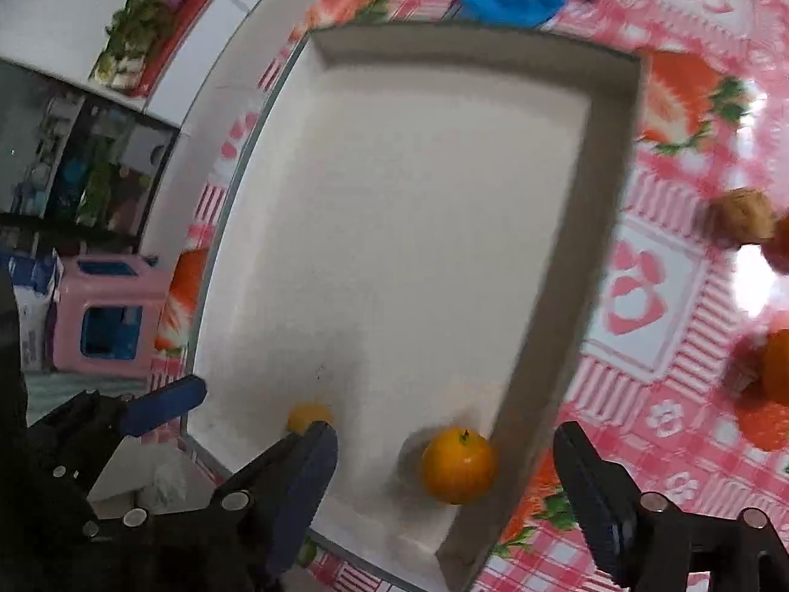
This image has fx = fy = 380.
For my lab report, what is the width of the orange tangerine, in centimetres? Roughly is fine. 3
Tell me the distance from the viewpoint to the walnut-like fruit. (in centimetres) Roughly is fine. 13
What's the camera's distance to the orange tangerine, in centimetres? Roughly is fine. 15
